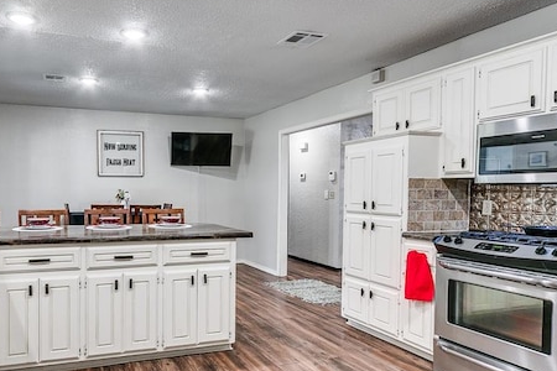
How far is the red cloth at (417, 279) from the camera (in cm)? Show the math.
Edge pixels: (420, 251), (418, 301)
True size ≈ 36.4 cm
Apparent size = √((420 − 418)² + (301 − 251)²) = 50 px
Focal length ≈ 440 px
Distance from the camera = focal length × true size ÷ apparent size = 440 × 36.4 ÷ 50 = 320.3 cm
